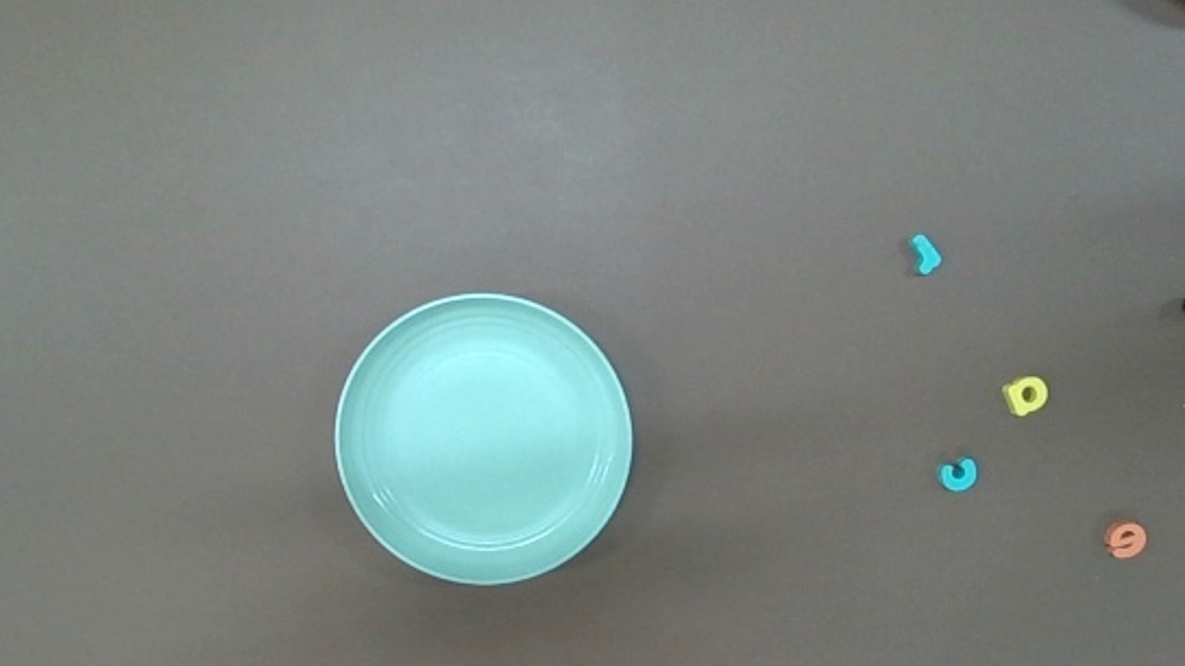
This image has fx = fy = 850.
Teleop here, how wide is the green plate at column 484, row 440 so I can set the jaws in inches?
7.8 in
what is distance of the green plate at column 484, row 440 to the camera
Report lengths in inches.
22.9 in
